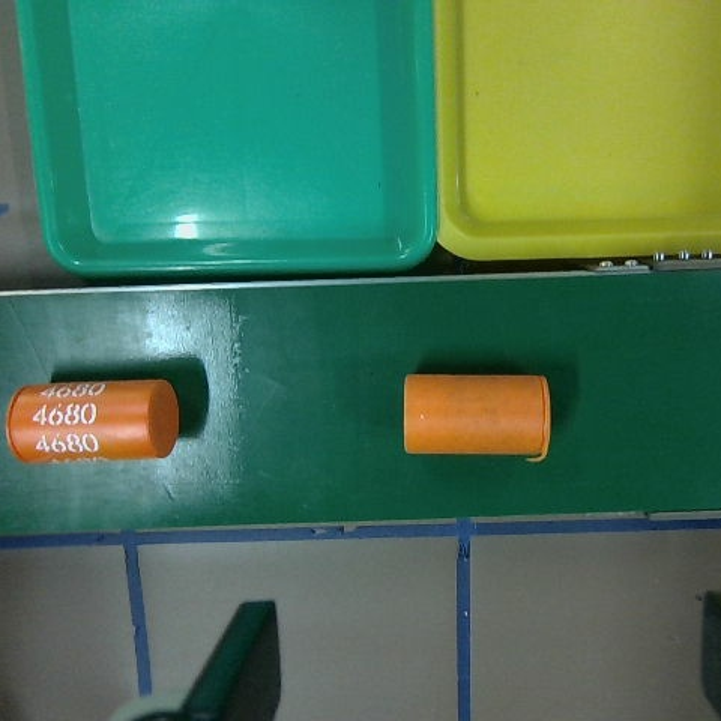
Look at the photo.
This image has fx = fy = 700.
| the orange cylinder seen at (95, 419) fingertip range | 0.312 m. |
